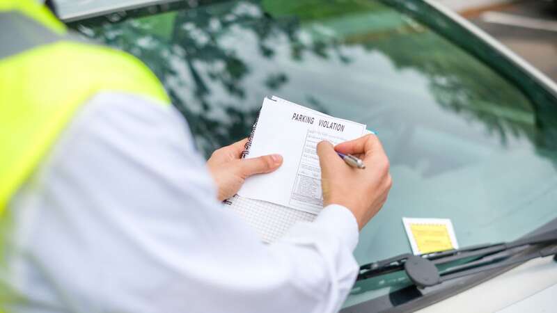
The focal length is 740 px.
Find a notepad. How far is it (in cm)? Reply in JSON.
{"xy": [296, 167], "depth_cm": 112.9}
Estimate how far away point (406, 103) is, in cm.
151.7
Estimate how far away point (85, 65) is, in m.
0.728
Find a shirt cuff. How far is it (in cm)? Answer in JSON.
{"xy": [340, 224], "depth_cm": 92.0}
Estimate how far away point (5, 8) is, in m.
0.743
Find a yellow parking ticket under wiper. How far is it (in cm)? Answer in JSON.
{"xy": [429, 234], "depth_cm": 127.5}
